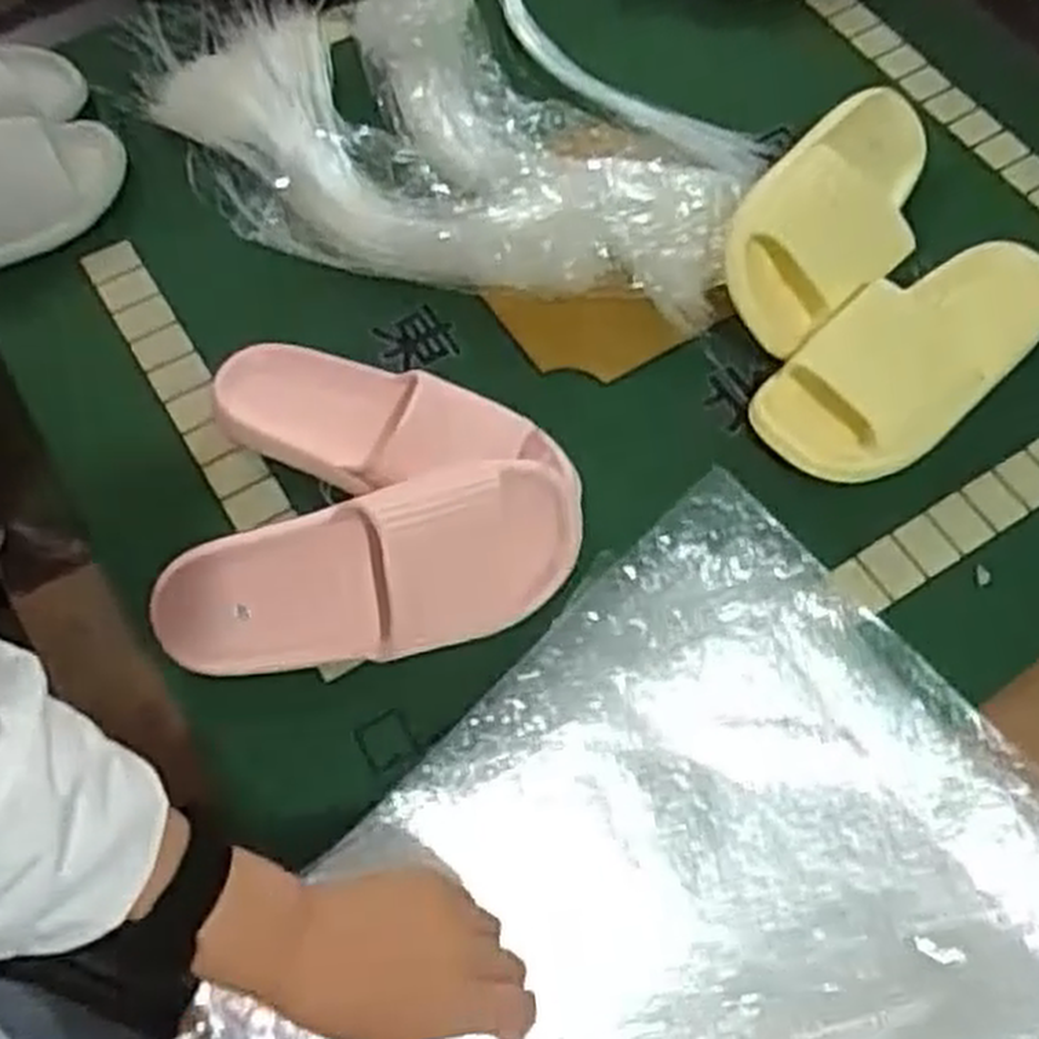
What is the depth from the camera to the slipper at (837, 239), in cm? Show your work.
Edges: (731, 300), (926, 136)
Physical span across the view ≈ 18.5 cm
Span in the image = √((926 - 731)² + (300 - 136)²) = 255 px
Focal length ≈ 1090 px
Depth = focal length × physical span / span in the image = 1090 × 18.5 / 255 = 79.1 cm
